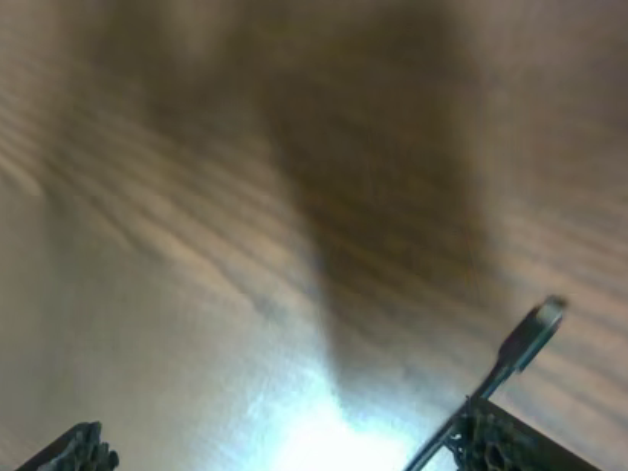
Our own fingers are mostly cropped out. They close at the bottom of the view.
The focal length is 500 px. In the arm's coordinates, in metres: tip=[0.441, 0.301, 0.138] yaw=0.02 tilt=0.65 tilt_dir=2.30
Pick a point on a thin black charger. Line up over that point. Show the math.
Thin black charger: at (529, 337)
Spot straight below the gripper: (407, 365)
Offset right in the image ≈ 0.048 m
Offset up in the image ≈ 0.015 m
Image right, in the arm's axes = (cos(yaw), sin(yaw)) = (cos(0.02), sin(0.02)) = (1.000, 0.020)
Image up, in the arm's axes = (-sin(yaw), cos(yaw)) = (-0.020, 1.000)
Move = offset right · image right + offset up · image up = 0.048 · (1.000, 0.020) + 0.015 · (-0.020, 1.000) = (0.048, 0.016) m
Goal = tip + move = (0.441, 0.301) + (0.048, 0.016) = (0.489, 0.317) m
Distance to move = √(0.048² + 0.016²) = 0.051 m
Lined up already (within 0.02 m)? 0.051 ≥ 0.02, so no
